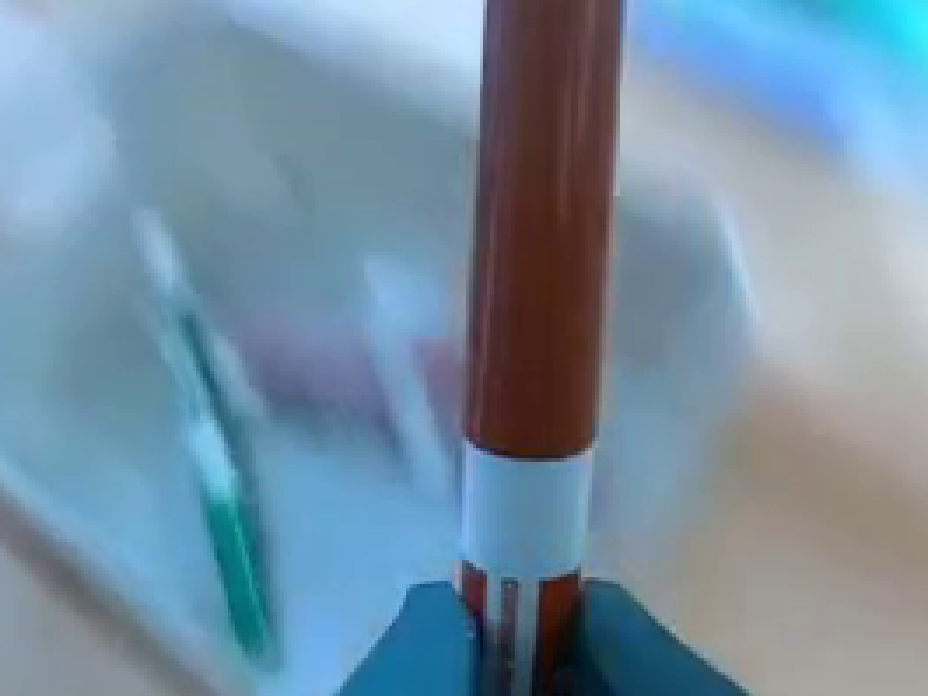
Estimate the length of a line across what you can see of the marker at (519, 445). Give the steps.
Real size ≈ 1.0 cm
Endpoints: (466, 442), (589, 450)
Size in the image = sqrt((589 - 466)^2 + (450 - 442)^2) = 123 px
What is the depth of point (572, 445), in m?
0.10
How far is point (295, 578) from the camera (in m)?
0.31
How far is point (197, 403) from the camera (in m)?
0.34
